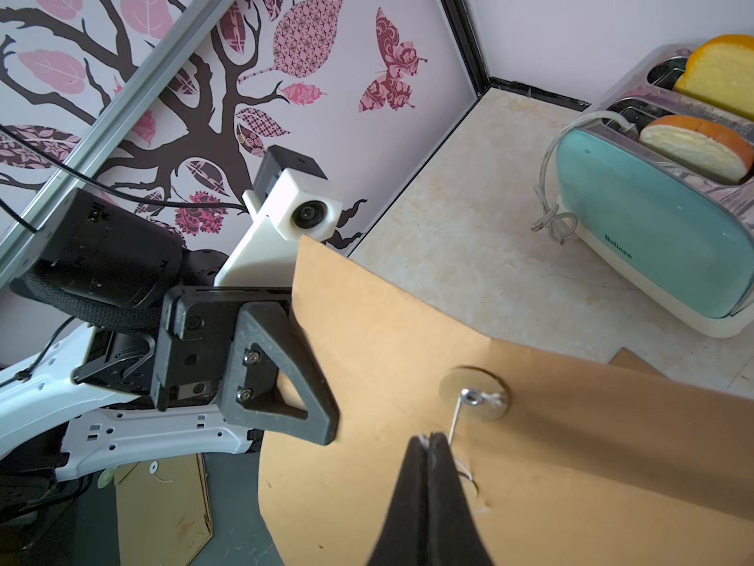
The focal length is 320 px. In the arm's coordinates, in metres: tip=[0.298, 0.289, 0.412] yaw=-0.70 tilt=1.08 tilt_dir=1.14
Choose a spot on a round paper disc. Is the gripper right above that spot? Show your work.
Round paper disc: at (474, 394)
Where the gripper would land: (455, 457)
Error right in the image ≈ 0.013 m
Error up in the image ≈ 0.017 m
Image right, in the arm's axes = (cos(yaw), sin(yaw)) = (cos(-0.70), sin(-0.70)) = (0.765, -0.644)
Image up, in the arm's axes = (-sin(yaw), cos(yaw)) = (0.644, 0.765)
Move = error right × image right + error up × image up = 0.013 × (0.765, -0.644) + 0.017 × (0.644, 0.765) = (0.021, 0.005) m
Target = tip + move = (0.298, 0.289) + (0.021, 0.005) = (0.319, 0.294) m
Length of the move = √(0.021² + 0.005²) = 0.022 m
Lined up (within 0.02 m)? 0.022 ≥ 0.02, so no
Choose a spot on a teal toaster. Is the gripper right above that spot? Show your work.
Teal toaster: at (668, 230)
Where the gripper would land: (455, 457)
Error right in the image ≈ 0.155 m
Error up in the image ≈ 0.197 m
Image right, in the arm's axes = (cos(yaw), sin(yaw)) = (cos(-0.70), sin(-0.70)) = (0.765, -0.644)
Image up, in the arm's axes = (-sin(yaw), cos(yaw)) = (0.644, 0.765)
Move = error right × image right + error up × image up = 0.155 × (0.765, -0.644) + 0.197 × (0.644, 0.765) = (0.245, 0.051) m
Target = tip + move = (0.298, 0.289) + (0.245, 0.051) = (0.543, 0.340) m
Length of the move = √(0.245² + 0.051²) = 0.250 m
Lined up (within 0.02 m)? 0.250 ≥ 0.02, so no
